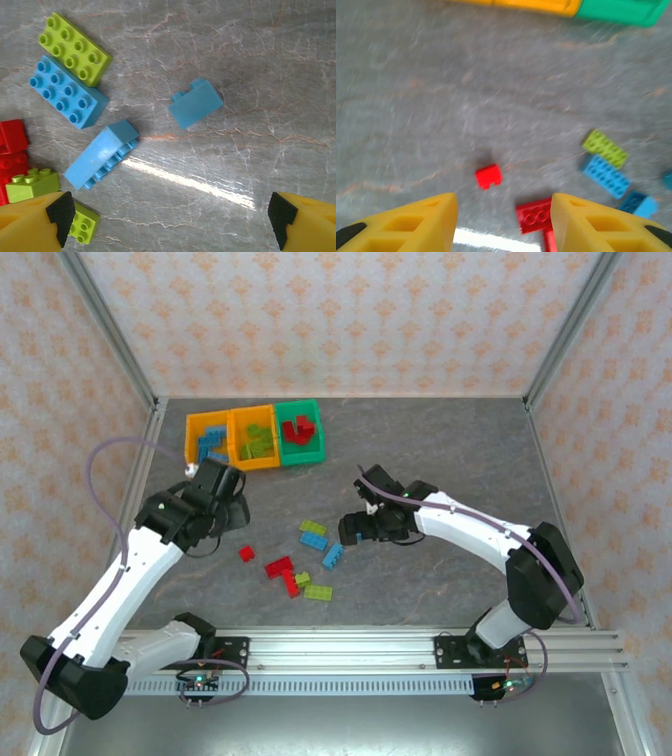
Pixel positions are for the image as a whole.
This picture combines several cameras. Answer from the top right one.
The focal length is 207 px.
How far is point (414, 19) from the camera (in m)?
0.305
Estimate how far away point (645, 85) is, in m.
0.328
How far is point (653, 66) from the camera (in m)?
0.333
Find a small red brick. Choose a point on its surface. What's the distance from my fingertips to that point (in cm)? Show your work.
Where the fingertips would meet: at (504, 202), depth ≈ 9.4 cm
Small red brick: at (488, 176), depth ≈ 26.0 cm
Ahead = object depth - fingertip depth = 26.0 - 9.4 = 16.6 cm
Right of the fingertips ≈ -1.7 cm
Down from the fingertips ≈ 2.8 cm
Straight-line distance = √(ahead² + right² + down²) = √(16.6² + (-1.7)² + 2.8²) = 16.9 cm
